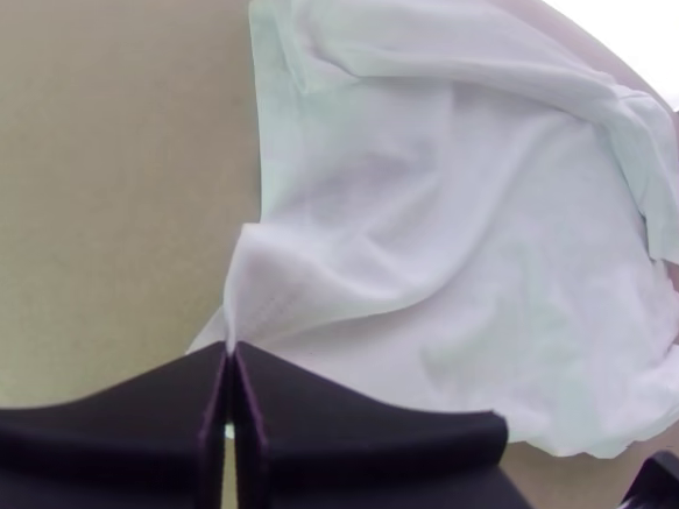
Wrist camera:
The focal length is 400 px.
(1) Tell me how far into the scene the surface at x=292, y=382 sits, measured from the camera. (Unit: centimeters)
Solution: Depth: 7.2 cm.
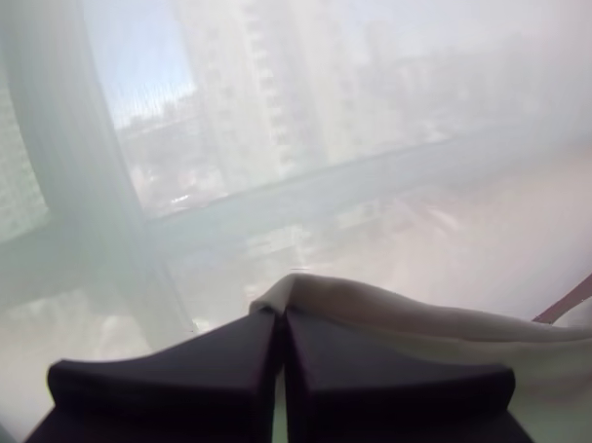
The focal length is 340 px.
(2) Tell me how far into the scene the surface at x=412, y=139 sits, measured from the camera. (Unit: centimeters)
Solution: Depth: 47.8 cm.
